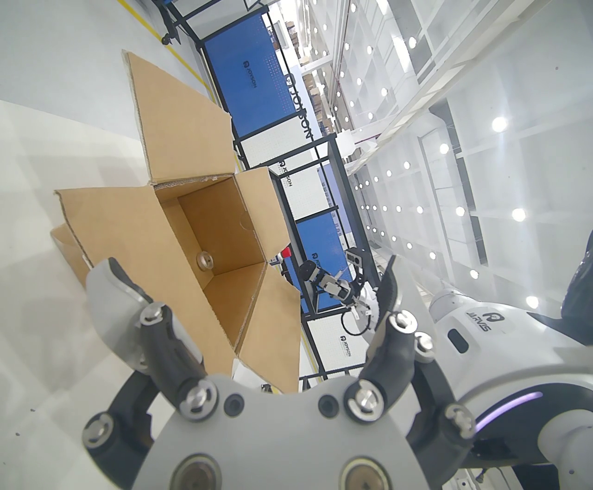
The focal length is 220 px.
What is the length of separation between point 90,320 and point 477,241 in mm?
5687

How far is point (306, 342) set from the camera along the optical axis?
11.479 ft

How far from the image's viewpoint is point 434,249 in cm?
514.7

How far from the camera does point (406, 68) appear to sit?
12.170ft

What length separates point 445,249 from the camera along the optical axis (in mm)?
4775

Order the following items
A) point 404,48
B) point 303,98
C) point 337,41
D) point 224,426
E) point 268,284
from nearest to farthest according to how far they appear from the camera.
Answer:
point 224,426 → point 268,284 → point 303,98 → point 404,48 → point 337,41

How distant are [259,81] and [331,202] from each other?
1854mm

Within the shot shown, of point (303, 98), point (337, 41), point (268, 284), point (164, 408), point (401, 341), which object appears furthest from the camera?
point (337, 41)

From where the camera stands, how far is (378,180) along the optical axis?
6159mm

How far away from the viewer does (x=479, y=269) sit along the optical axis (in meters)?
4.260

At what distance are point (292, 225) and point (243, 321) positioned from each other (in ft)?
3.334

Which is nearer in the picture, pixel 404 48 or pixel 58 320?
pixel 58 320

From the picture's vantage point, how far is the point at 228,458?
4.8cm

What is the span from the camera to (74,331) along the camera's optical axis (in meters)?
0.253

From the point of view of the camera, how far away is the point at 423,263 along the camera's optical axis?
211.38 inches

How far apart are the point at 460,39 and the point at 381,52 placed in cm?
173.2

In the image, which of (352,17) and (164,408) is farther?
(352,17)

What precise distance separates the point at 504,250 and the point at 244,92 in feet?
16.393

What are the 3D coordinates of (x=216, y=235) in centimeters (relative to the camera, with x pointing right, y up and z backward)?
(-17.0, 3.4, -56.0)

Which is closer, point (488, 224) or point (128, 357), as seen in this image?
point (128, 357)

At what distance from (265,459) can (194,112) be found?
0.363 meters

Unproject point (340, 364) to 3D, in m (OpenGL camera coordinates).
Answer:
(0.907, -1.829, -3.470)

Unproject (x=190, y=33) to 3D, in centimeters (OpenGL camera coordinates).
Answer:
(-109.0, 250.9, -241.5)
